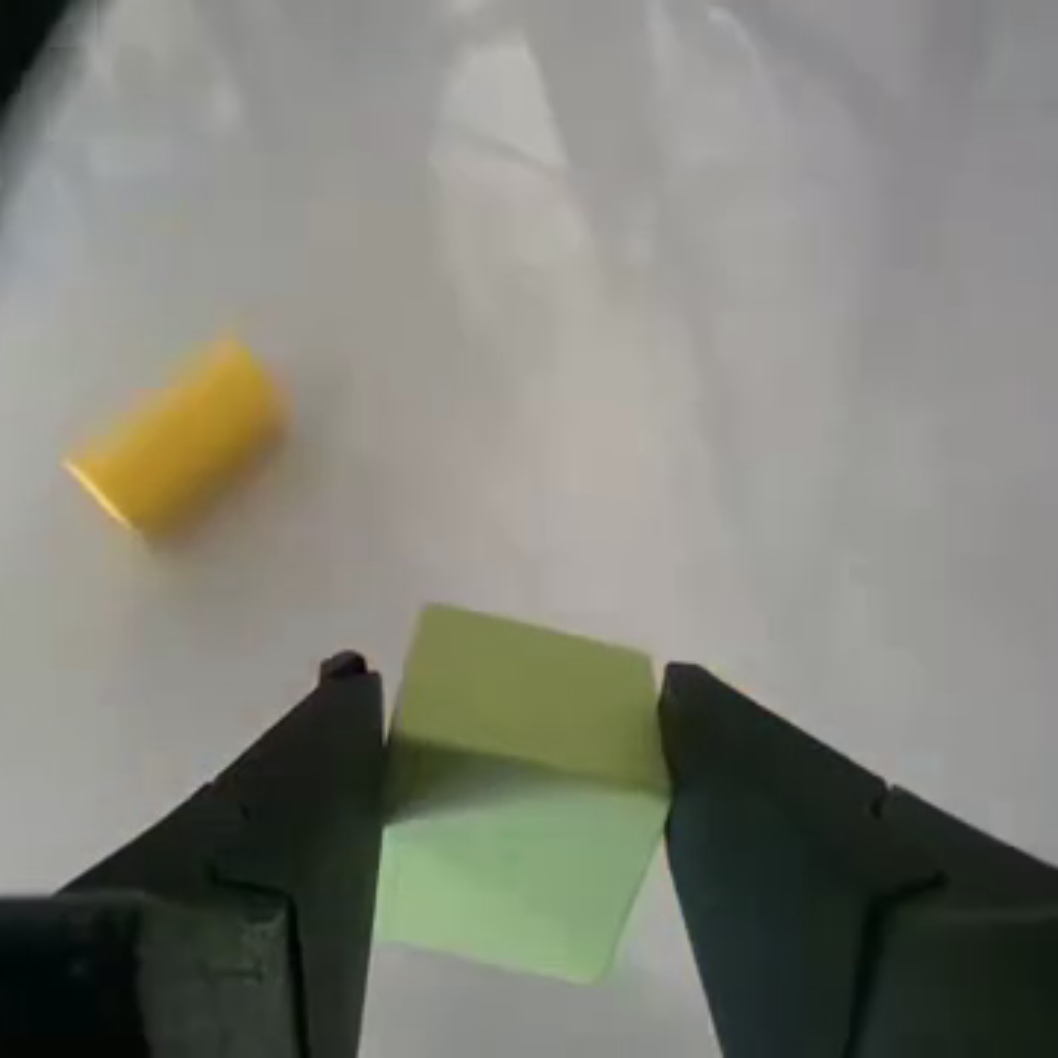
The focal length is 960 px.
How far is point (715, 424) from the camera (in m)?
0.273
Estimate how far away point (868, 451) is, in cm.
25.8
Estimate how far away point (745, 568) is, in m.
0.246
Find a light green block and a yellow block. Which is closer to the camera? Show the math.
Light green block: pixel (518, 771), depth ≈ 9.6 cm
Yellow block: pixel (177, 436), depth ≈ 30.0 cm
Compare the depths: 9.6 < 30.0
Closer: light green block
